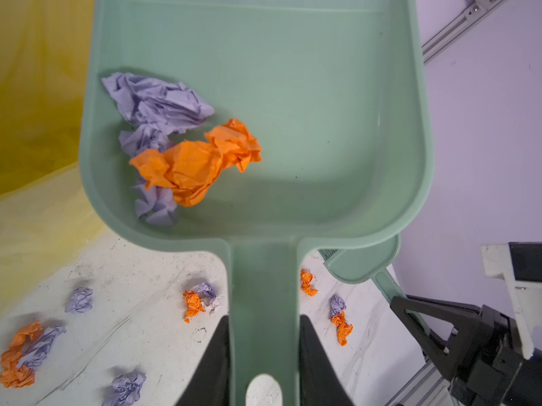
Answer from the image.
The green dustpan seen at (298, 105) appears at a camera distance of 13 cm.
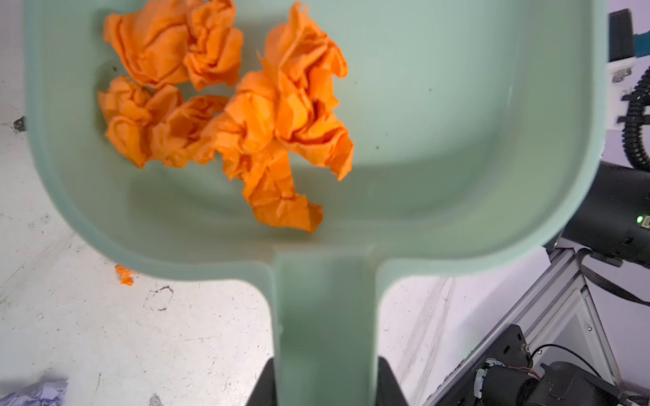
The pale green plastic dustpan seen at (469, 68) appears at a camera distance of 10 cm.
